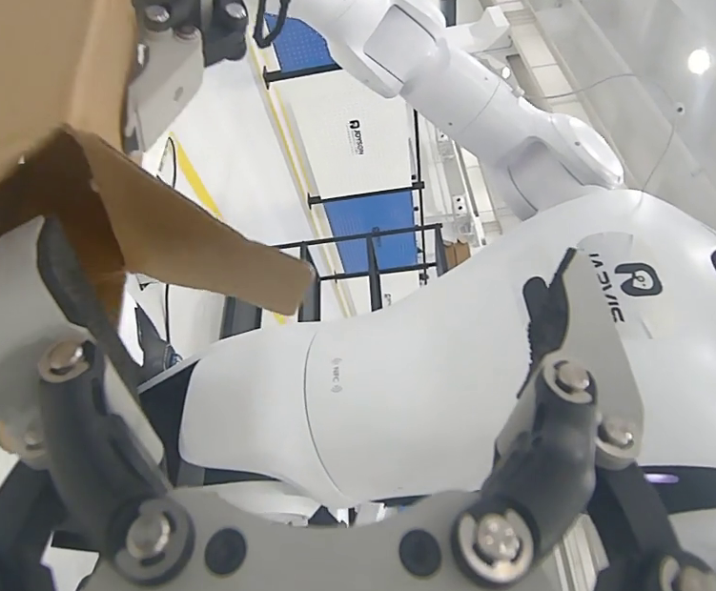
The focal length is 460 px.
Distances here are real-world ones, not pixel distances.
[request] Distance of pixel [684, 355] relative to pixel [474, 82]?
[reply] around 0.32 m
[request] pixel [666, 103] or pixel [576, 300] nearer to camera
[reply] pixel [576, 300]
[request] Tell me the distance between the camera and pixel [46, 335].
[reply] around 0.08 m
[request] How far is it from pixel [51, 430] over to pixel [46, 335]?
[reply] around 0.02 m
[request] What's the distance to pixel [684, 355] from the camera position?
[reply] around 0.35 m
